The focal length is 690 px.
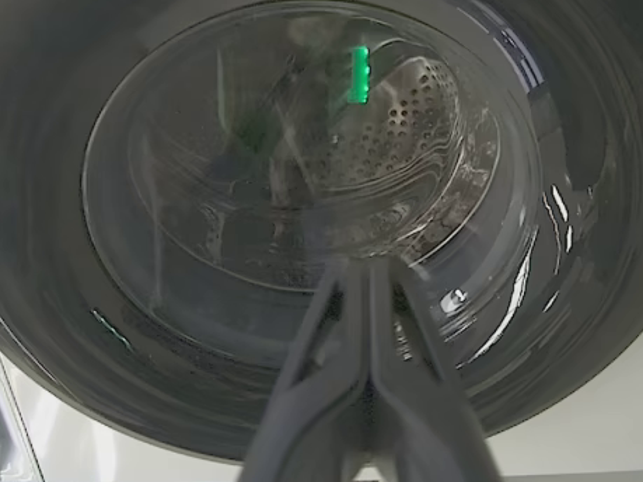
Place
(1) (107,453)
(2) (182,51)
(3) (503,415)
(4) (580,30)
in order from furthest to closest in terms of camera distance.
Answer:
(1) (107,453) → (3) (503,415) → (2) (182,51) → (4) (580,30)

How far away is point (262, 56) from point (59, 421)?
33.7cm

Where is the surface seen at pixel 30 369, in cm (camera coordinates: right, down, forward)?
(-18.8, 8.3, 46.8)

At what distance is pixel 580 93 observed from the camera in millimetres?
354

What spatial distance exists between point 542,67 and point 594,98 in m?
0.032

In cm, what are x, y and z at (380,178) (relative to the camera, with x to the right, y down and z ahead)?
(4.1, -4.2, 47.1)

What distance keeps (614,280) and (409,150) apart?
154mm

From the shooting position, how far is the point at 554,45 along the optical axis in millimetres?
337

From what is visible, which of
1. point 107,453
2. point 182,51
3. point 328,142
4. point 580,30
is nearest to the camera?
point 580,30

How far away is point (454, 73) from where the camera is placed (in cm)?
41.7

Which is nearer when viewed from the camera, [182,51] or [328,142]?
[182,51]

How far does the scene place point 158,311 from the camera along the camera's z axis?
0.481 m

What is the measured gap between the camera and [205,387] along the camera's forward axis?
50.7 cm

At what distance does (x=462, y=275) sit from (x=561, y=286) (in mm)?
75

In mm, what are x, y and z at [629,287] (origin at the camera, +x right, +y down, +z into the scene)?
(196, 30, 438)

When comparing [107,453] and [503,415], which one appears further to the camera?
[107,453]

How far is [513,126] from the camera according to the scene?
0.425 metres

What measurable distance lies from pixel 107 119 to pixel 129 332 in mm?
152

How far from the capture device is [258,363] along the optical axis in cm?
51.3

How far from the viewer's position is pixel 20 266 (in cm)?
42.2

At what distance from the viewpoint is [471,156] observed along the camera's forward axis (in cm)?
46.0

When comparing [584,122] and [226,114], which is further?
[226,114]

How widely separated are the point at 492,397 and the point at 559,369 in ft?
0.168
